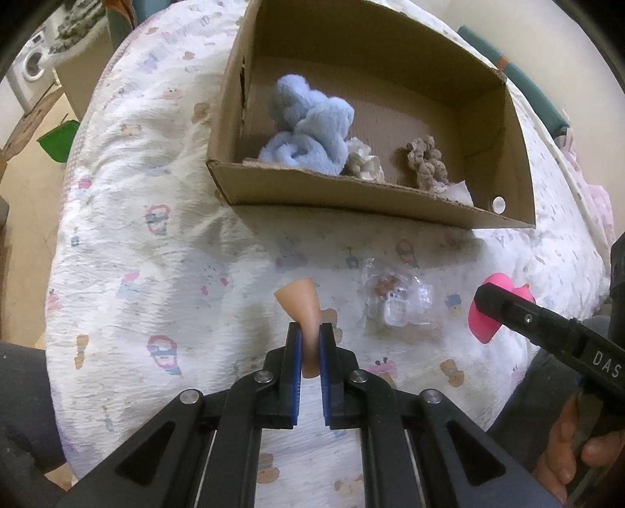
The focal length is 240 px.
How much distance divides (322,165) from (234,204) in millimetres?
73

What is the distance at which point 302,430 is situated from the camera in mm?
129

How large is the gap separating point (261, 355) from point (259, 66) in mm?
265

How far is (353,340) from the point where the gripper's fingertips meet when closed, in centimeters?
5.2

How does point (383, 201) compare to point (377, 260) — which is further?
point (377, 260)

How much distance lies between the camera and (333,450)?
12.6cm

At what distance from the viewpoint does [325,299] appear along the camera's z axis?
0.17m

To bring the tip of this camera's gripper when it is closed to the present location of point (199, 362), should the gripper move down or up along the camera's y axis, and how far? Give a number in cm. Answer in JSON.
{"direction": "down", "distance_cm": 2.6}

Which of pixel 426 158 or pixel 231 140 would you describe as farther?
pixel 426 158

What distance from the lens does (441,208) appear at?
0.14 metres

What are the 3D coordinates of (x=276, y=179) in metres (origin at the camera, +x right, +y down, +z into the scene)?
(-0.016, -0.043, 0.113)

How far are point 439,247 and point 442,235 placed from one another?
1.7cm

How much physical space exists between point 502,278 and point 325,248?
131 mm

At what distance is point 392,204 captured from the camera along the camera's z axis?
0.15 meters

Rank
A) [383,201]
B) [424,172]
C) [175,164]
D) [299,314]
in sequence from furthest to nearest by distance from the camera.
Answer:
[424,172]
[175,164]
[383,201]
[299,314]

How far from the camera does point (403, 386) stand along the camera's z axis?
0.518 feet

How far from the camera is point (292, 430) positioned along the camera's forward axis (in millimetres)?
128

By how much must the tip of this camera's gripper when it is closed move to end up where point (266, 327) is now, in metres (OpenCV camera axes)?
(-0.028, 0.006, 0.022)

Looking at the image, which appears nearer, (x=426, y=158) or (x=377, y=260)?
(x=377, y=260)

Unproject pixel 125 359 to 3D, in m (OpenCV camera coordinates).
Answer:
(-0.122, 0.062, 0.116)

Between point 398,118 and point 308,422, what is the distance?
0.30m

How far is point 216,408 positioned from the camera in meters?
0.06

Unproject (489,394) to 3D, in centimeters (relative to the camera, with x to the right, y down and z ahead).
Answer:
(16.2, 11.6, 14.8)

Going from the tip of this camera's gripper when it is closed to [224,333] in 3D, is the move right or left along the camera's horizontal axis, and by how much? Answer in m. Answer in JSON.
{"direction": "left", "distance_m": 0.054}

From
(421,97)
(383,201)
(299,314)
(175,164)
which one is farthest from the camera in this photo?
(421,97)

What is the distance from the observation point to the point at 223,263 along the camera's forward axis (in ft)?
0.51
